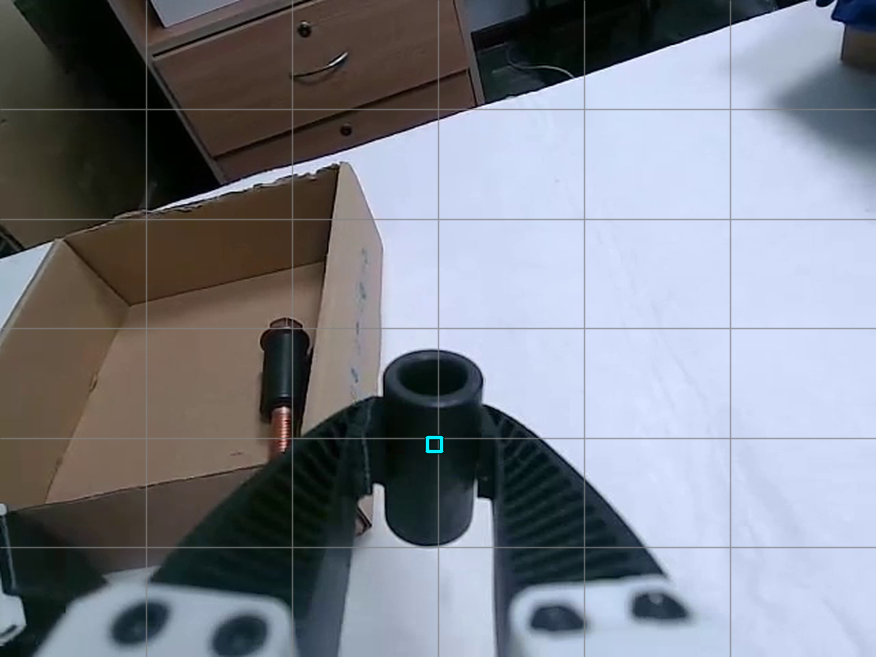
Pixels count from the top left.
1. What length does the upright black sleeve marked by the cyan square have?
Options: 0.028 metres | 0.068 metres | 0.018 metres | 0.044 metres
0.044 metres
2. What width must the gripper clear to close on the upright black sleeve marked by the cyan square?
0.022 metres.
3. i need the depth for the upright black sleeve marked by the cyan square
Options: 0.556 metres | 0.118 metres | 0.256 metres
0.118 metres
